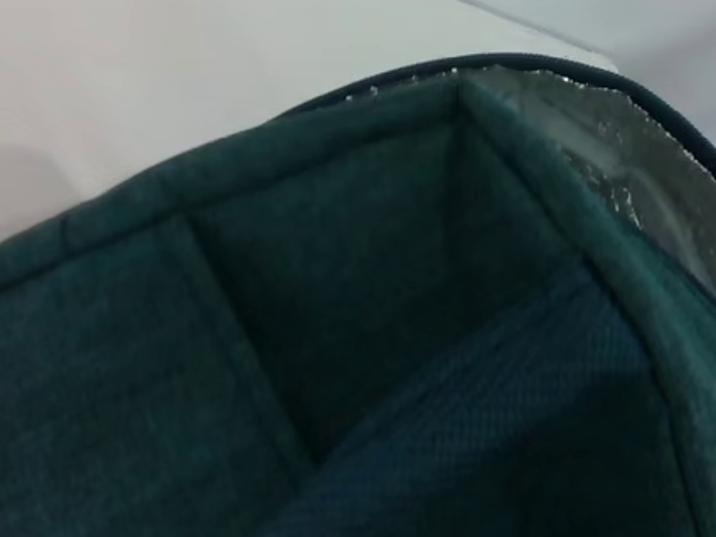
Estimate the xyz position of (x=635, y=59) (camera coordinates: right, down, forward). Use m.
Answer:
(0.237, -0.179, 0.860)

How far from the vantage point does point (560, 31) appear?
749mm

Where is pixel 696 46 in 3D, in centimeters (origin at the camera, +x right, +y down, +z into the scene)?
(29.3, -19.3, 87.1)

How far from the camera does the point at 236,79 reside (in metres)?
0.43

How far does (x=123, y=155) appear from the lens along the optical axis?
0.36m

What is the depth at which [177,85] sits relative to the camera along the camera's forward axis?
40.3cm

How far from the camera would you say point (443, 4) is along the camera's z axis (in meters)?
0.64

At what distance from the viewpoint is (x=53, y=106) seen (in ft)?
1.15

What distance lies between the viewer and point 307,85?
0.48 metres

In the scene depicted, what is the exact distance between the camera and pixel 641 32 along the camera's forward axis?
31.58 inches

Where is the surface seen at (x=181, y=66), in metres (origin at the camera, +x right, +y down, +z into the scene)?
(-0.070, -0.080, 0.410)

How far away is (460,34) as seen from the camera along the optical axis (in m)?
0.64
